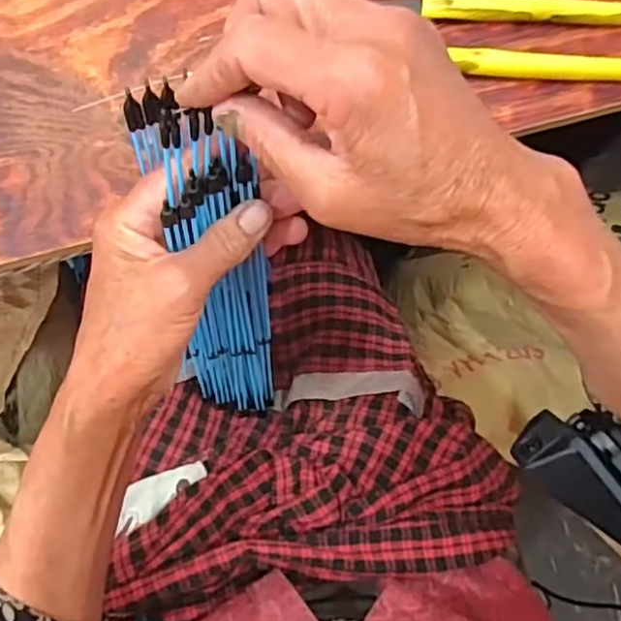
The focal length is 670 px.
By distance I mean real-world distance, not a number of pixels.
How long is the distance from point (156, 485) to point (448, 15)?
0.385 metres

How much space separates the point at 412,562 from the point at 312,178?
0.343 meters

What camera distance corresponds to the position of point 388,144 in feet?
0.766

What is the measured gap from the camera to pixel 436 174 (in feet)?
0.790

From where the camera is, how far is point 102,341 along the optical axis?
300 mm

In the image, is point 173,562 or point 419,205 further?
point 173,562

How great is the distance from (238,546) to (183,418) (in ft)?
0.384

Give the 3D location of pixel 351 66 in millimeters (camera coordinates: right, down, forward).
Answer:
(14, -82, 222)

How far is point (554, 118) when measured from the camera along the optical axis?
0.387 meters

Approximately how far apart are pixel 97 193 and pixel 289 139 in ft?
0.511

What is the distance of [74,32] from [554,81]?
28.2 cm

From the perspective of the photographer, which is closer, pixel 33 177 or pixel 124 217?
pixel 124 217

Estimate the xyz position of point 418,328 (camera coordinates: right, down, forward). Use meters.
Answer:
(0.142, 0.023, 0.917)

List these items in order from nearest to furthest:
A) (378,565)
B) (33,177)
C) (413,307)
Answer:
(33,177) → (378,565) → (413,307)

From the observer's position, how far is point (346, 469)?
0.535 metres

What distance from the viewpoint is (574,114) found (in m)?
0.387

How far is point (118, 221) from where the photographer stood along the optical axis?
30.6 cm

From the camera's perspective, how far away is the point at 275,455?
1.701 feet

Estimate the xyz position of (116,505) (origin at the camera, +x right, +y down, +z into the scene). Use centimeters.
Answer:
(-10.0, 9.9, 34.4)

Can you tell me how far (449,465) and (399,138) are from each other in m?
0.343

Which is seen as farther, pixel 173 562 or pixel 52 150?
pixel 173 562

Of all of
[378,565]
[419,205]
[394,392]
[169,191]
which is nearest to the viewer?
[419,205]

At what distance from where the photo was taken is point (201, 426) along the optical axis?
1.820ft
